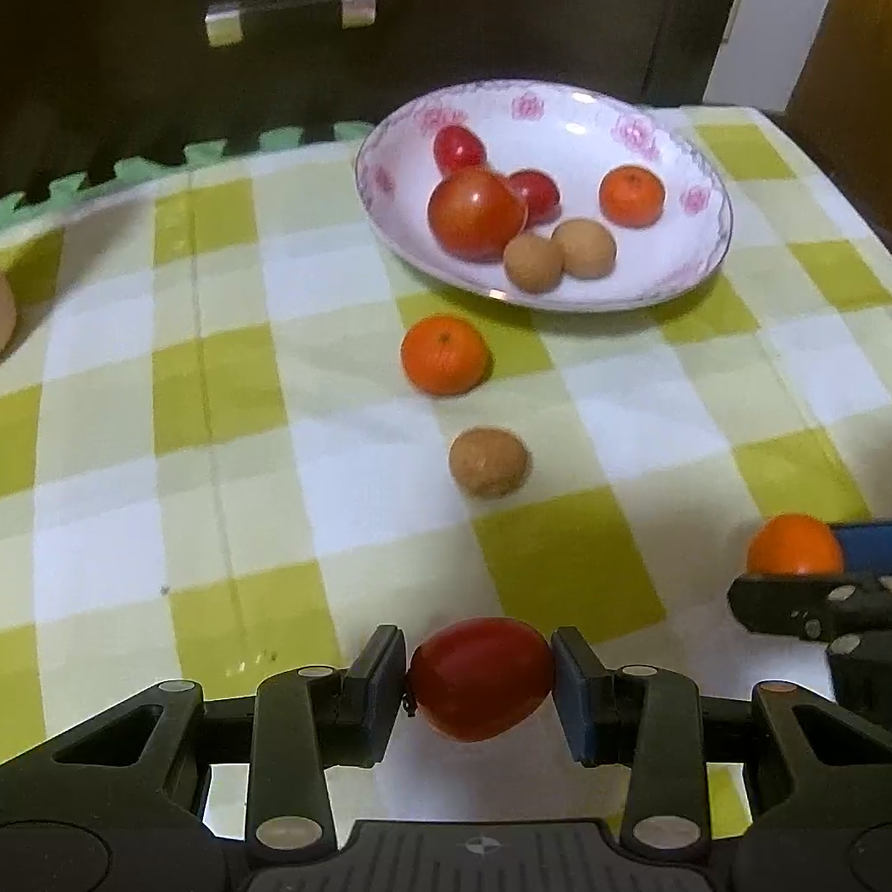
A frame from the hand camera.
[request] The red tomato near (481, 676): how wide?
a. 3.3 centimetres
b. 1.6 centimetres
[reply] a
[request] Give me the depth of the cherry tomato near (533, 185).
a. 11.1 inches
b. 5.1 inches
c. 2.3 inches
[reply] a
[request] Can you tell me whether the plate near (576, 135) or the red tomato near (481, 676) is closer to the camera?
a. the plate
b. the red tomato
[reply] b
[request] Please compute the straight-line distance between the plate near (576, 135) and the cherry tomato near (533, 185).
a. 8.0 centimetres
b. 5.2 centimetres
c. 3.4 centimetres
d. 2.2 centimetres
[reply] a
